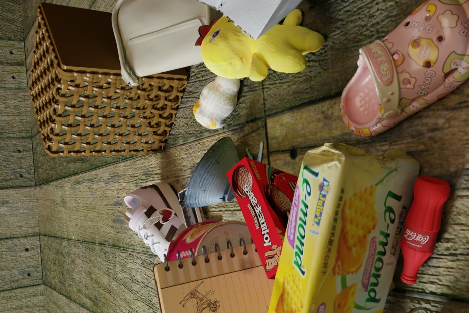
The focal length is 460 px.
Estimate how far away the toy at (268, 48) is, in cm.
67.0
